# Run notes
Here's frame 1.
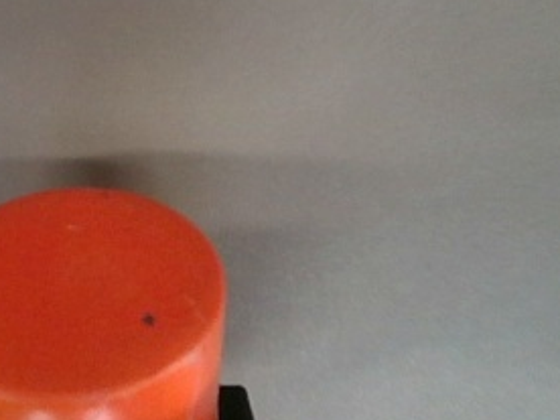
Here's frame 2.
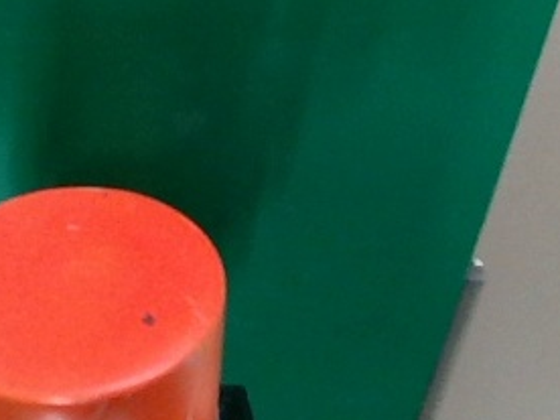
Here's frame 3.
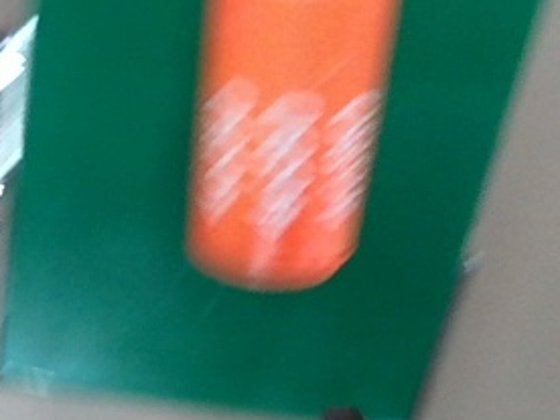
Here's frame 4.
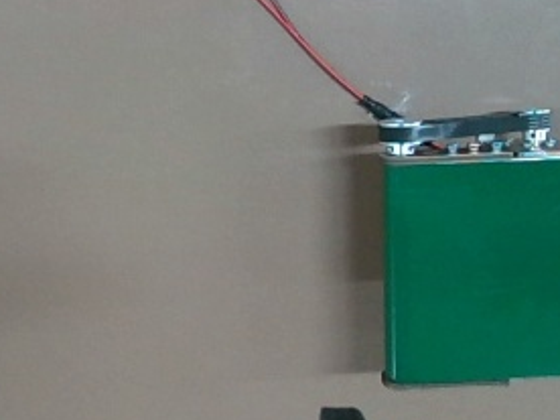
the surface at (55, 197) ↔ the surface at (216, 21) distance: 174mm
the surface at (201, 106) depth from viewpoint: 565mm
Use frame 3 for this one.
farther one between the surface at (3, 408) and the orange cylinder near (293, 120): The surface at (3, 408)
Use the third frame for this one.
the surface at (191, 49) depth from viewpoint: 228mm
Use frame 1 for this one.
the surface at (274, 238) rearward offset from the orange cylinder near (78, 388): 62mm
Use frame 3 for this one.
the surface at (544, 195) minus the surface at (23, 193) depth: 105mm
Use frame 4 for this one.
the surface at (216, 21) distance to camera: 552mm
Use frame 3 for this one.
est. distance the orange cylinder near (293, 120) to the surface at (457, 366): 222mm
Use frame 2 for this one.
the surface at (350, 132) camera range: 184mm
